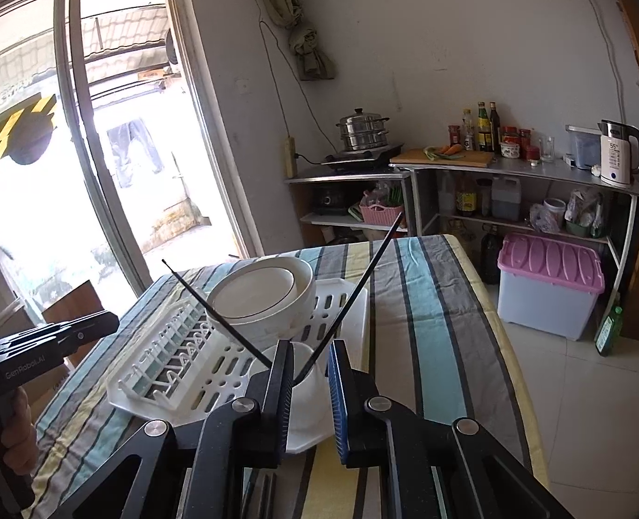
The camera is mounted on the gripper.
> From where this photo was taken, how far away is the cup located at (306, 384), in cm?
23.2 cm
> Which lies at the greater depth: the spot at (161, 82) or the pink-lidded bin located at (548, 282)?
the spot at (161, 82)
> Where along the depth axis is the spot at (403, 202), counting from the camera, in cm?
130.1 cm
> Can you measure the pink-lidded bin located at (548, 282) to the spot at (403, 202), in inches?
29.9 in
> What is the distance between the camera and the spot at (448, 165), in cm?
101.6 cm
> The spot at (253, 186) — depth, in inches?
58.0 in
